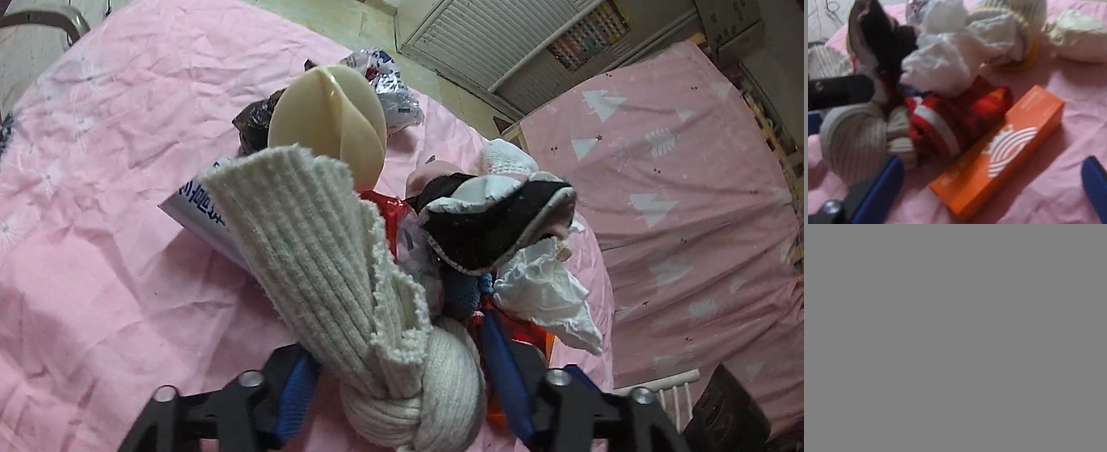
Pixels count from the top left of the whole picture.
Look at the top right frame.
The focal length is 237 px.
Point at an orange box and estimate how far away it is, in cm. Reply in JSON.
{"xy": [999, 154], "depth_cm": 12.3}
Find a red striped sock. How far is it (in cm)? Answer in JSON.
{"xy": [957, 116], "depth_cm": 12.8}
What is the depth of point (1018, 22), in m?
0.167
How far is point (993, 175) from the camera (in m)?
0.116
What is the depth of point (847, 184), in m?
0.127
